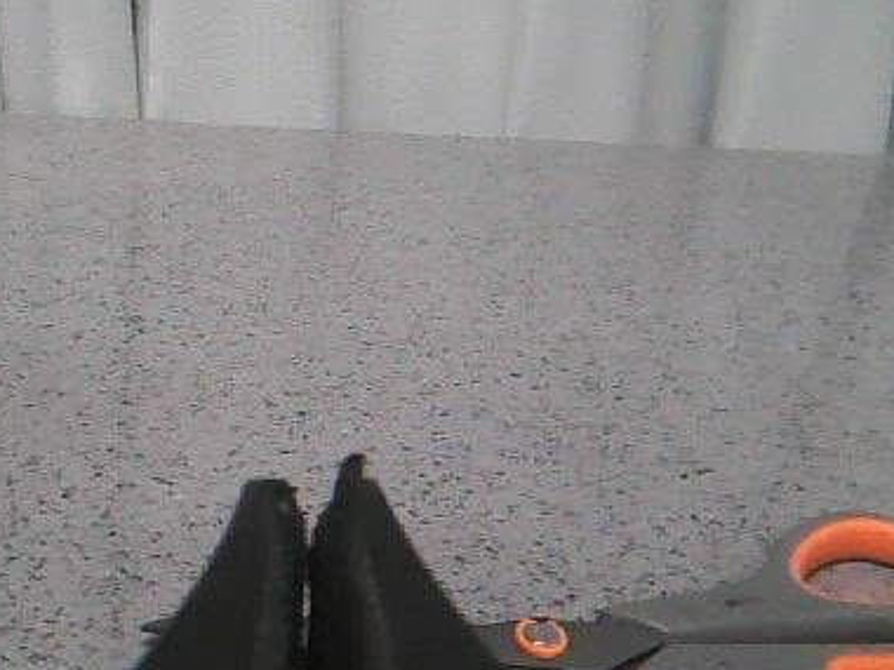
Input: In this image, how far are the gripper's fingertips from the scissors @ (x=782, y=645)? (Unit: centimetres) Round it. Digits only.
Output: 16
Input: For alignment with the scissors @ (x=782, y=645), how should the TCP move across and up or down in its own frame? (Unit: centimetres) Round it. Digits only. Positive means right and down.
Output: 10, 9
